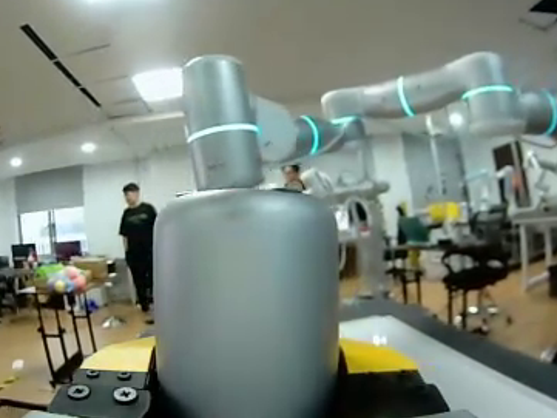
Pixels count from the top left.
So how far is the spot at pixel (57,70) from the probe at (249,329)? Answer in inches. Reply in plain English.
The probe at (249,329) lies at a distance from the spot at pixel (57,70) of about 127 in.
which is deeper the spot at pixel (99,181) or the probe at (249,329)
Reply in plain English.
For the spot at pixel (99,181) versus the probe at (249,329), the deeper object is the spot at pixel (99,181).
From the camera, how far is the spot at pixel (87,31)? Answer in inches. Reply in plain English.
The spot at pixel (87,31) sits 75 in from the camera.
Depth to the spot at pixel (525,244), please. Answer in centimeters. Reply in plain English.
Relative to the camera, the spot at pixel (525,244) sits at a depth of 269 cm.
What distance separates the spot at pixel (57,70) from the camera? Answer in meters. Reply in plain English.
The spot at pixel (57,70) is at a depth of 2.27 m.
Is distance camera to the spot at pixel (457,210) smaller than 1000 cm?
yes
